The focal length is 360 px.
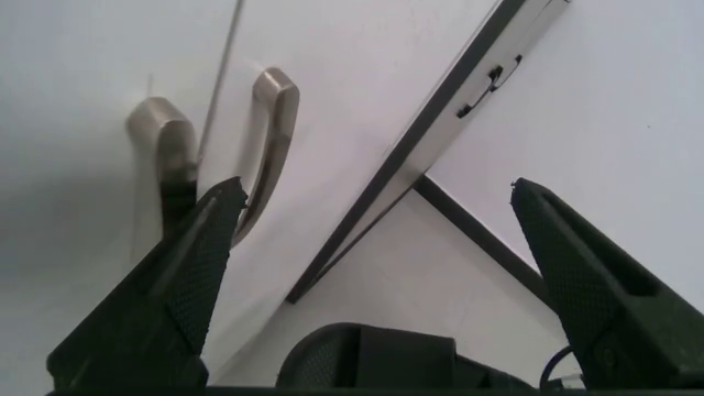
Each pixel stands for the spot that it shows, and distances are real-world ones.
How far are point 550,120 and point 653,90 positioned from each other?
0.199m

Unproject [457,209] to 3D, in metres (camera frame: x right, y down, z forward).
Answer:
(0.316, 0.018, 1.051)

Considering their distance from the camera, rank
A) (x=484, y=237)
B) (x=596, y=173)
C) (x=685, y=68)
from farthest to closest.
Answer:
(x=484, y=237), (x=596, y=173), (x=685, y=68)

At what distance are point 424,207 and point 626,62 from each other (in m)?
0.587

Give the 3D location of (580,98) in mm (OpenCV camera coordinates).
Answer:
(532, -241, 821)

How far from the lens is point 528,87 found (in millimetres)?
855

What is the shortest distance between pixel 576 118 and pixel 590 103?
3.9 cm

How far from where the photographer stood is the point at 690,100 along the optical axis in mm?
737

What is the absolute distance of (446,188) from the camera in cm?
104.4

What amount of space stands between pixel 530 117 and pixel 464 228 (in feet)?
1.176

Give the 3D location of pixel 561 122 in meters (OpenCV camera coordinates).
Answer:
(0.509, -0.193, 0.855)

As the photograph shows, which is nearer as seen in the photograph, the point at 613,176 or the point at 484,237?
the point at 613,176

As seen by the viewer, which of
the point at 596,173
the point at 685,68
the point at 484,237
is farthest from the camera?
the point at 484,237

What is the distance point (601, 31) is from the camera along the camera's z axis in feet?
2.493

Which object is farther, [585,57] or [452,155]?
[452,155]

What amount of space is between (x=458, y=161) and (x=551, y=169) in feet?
0.759

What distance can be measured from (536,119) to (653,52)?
247mm

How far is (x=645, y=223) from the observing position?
86.0 cm

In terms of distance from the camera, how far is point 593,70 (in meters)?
0.791

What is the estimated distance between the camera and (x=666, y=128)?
2.546 ft

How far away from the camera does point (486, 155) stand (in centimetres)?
95.9

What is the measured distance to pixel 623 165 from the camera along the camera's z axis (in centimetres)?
83.4
